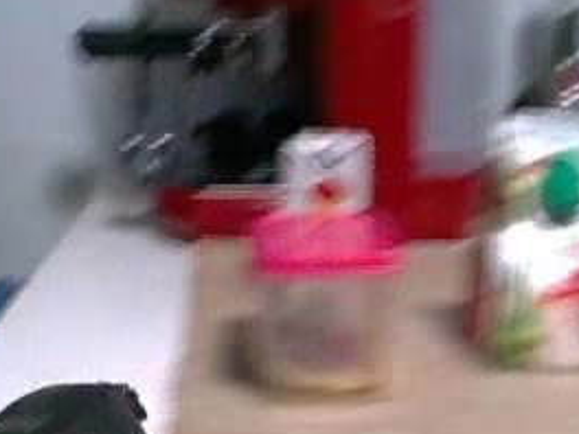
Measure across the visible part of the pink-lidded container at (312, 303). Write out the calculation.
True span ≈ 5.4 cm
Endpoints: (264, 303), (393, 303)
Span in pixels = 393 − 264 = 129 px
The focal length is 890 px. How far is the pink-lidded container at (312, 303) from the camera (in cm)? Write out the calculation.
Depth = focal length × true span / span in pixels = 890 × 5.4 / 129 = 37.3 cm
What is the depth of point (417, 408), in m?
0.386
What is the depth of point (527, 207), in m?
0.410
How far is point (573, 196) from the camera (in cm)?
40.4
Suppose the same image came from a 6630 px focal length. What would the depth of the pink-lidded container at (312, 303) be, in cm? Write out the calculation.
Depth = focal length × true span / span in pixels = 6630 × 5.4 / 129 = 277.5 cm
